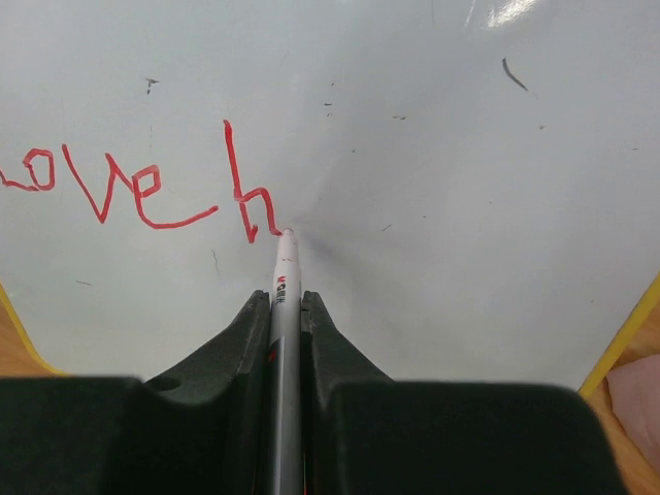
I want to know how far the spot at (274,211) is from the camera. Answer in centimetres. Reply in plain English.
Measured from the camera, the spot at (274,211) is 19.6 centimetres away.
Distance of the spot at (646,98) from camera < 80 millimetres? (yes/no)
No
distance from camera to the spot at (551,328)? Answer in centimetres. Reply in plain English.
The spot at (551,328) has a depth from the camera of 19.7 centimetres.
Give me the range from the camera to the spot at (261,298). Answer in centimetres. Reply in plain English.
The distance from the camera to the spot at (261,298) is 13.5 centimetres.
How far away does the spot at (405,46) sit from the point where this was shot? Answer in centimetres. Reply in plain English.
The spot at (405,46) lies at roughly 14.6 centimetres from the camera.
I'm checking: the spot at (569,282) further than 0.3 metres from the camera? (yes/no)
No
